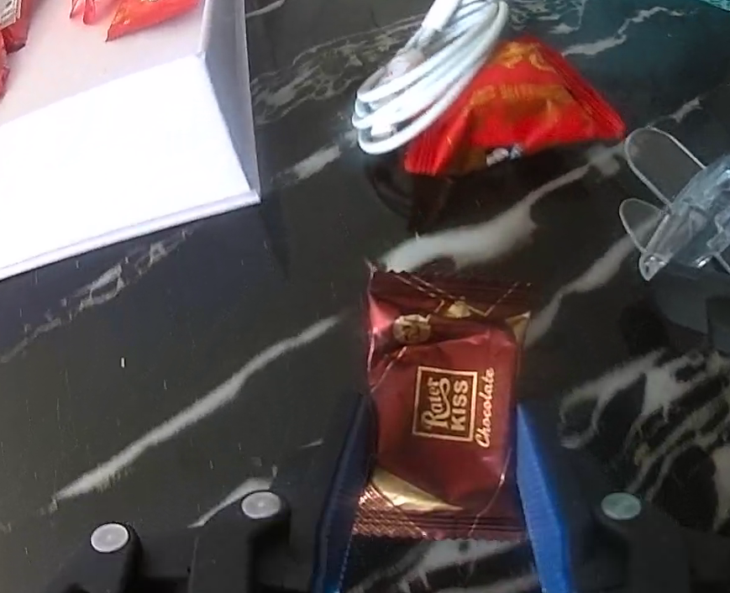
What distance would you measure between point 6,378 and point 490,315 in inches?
6.20

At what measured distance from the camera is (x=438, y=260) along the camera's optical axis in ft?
0.494

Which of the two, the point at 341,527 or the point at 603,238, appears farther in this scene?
the point at 603,238

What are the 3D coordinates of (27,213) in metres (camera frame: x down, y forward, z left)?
(-0.024, 0.138, 0.110)

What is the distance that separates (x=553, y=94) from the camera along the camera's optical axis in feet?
0.456

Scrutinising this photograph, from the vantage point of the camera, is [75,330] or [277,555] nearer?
[277,555]

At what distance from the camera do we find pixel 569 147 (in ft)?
0.545

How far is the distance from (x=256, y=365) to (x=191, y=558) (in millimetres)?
71

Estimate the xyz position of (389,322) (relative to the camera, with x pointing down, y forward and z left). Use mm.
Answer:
(6, 127, -6)

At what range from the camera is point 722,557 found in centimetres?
5.9

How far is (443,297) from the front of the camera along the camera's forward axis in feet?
0.416

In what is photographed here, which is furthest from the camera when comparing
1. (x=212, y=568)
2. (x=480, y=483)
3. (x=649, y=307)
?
(x=649, y=307)

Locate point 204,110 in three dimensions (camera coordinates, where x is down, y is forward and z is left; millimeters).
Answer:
(-48, 127, 44)

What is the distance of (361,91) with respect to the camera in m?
0.163

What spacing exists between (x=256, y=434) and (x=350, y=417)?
0.036 metres

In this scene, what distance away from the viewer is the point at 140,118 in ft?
0.402

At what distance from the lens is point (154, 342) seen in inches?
5.75

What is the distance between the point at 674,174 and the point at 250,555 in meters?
0.174

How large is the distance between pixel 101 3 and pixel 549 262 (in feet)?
0.829

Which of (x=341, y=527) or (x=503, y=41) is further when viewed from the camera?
(x=503, y=41)

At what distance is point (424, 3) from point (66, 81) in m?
0.172

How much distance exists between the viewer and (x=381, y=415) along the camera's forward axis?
0.119 meters

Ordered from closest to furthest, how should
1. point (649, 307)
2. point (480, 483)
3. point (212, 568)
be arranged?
1. point (212, 568)
2. point (480, 483)
3. point (649, 307)
